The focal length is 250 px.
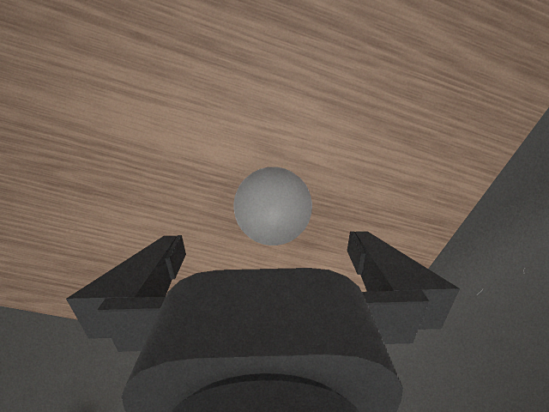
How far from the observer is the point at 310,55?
115mm

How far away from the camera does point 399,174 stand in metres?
0.142

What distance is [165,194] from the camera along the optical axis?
0.485 ft

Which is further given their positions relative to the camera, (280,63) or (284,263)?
(284,263)

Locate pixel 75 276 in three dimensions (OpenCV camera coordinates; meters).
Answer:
(-0.140, 0.050, 0.177)

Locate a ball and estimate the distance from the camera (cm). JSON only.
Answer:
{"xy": [273, 206], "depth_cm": 10.9}

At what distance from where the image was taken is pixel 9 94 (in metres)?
0.123

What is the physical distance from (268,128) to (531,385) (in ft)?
1.146

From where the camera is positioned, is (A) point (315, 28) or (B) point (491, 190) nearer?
(A) point (315, 28)

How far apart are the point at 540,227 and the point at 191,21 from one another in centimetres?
23.1

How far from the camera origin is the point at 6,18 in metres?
0.109

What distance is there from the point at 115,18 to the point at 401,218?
179 millimetres

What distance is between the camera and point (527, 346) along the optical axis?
0.215 meters

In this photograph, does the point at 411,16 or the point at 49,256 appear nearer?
the point at 411,16

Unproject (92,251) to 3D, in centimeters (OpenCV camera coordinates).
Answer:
(-12.1, 3.1, 16.7)

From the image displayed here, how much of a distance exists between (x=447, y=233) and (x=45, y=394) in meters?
0.388

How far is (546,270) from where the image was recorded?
17.6 cm

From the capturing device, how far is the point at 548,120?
0.424 ft
